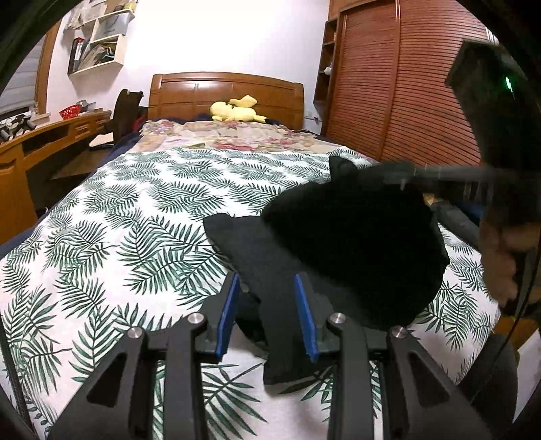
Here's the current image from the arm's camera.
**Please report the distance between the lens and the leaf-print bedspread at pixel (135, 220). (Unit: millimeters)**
345 millimetres

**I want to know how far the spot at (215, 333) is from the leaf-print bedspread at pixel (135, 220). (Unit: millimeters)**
367 millimetres

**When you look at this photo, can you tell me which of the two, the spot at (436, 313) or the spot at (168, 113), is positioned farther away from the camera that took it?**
The spot at (168, 113)

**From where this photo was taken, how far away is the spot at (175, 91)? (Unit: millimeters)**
1423 millimetres

